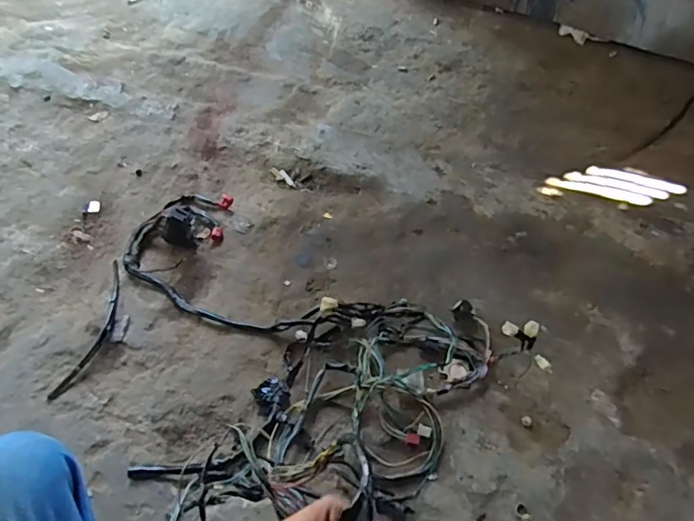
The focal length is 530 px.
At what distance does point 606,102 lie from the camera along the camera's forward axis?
4.642 ft

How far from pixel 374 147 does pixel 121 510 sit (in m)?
0.892

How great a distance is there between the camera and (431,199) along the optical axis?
1.172 m

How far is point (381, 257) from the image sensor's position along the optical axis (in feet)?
3.519

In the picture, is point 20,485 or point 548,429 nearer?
point 20,485

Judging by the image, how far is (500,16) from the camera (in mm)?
1645

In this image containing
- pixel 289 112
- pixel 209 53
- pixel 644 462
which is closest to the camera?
pixel 644 462

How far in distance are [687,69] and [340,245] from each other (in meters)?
1.193

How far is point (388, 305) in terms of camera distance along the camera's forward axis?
0.988m

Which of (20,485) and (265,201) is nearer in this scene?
(20,485)

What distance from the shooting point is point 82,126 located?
1263mm

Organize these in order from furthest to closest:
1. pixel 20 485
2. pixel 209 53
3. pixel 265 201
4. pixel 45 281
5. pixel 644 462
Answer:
pixel 209 53 > pixel 265 201 > pixel 45 281 > pixel 644 462 > pixel 20 485

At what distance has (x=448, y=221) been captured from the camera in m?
1.140

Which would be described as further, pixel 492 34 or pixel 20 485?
pixel 492 34

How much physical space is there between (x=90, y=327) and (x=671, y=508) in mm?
976

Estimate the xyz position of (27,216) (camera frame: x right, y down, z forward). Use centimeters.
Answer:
(-66.1, -9.0, 109.6)

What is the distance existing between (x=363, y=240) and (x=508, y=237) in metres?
0.306

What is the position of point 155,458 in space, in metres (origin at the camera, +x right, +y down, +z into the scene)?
(-0.290, 0.300, 0.801)

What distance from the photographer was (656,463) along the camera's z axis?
83.4 cm

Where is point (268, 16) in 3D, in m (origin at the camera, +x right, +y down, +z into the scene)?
(-0.243, -0.755, 1.640)

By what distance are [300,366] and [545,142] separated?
2.780 ft

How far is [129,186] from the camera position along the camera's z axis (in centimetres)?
115.3

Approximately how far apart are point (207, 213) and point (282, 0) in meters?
0.959
